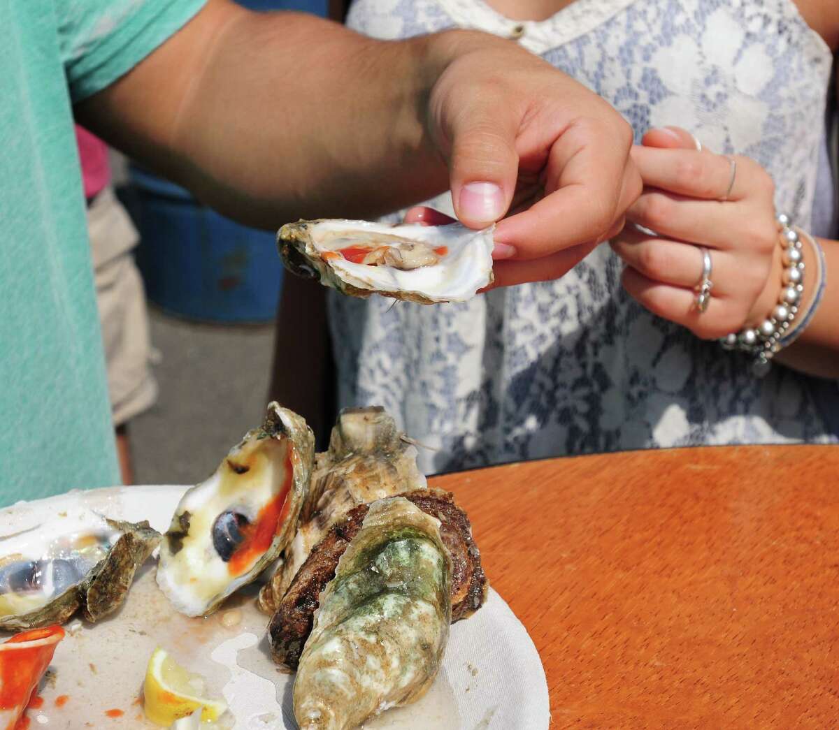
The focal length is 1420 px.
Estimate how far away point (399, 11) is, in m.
0.73
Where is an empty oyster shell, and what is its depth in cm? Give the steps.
Position in the image: (238, 515)
Edge pixels: (175, 607), (303, 420)
Size in the image = sqrt((303 - 175)**2 + (607 - 420)**2) = 227 px
Physical size ~ 7.6 cm
Depth = focal length * physical size / size in the image = 1420 * 7.6 / 227 = 47.5 cm
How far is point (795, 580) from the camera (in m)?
0.50
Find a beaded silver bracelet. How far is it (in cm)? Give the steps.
Position in the image: (782, 310)
Edge pixels: (751, 370), (797, 233)
Size in the image = sqrt((797 - 751)**2 + (370 - 233)**2) = 145 px
Physical size ~ 6.5 cm
Depth = focal length * physical size / size in the image = 1420 * 6.5 / 145 = 63.7 cm
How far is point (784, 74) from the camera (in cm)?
66.6
